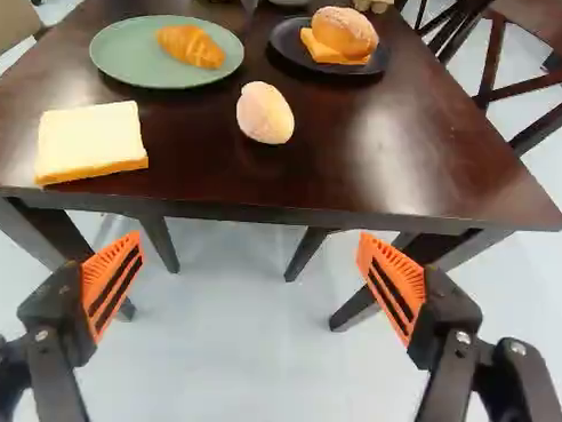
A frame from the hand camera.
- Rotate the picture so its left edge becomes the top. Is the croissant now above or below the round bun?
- above
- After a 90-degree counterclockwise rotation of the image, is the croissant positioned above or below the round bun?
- below
